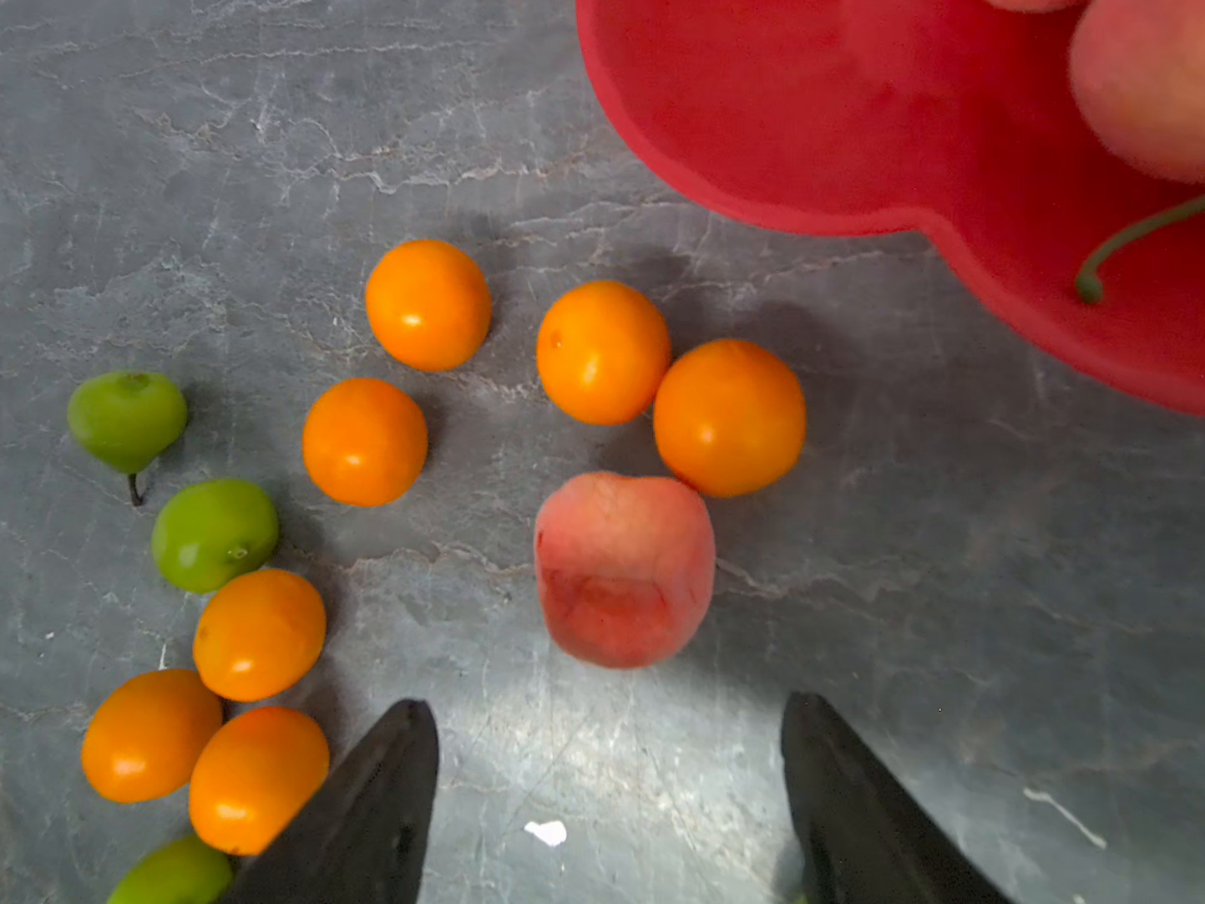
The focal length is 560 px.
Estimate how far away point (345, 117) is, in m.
0.191
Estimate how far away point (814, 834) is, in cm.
8.5
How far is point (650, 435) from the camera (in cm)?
14.8
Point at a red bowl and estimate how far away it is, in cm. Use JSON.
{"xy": [820, 81], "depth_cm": 13.1}
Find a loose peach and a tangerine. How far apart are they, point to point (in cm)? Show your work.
Loose peach: at (625, 571), depth ≈ 10.9 cm
Tangerine: at (727, 420), depth ≈ 11.5 cm
Offset across the image ≈ 3.4 cm
Depth offset = 11.5 − 10.9 = 0.6 cm
Distance = √(offset across the image² + depth offset²) = √(3.4² + 0.6²) = 3.5 cm
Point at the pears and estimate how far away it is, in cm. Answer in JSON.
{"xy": [213, 535], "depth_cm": 15.9}
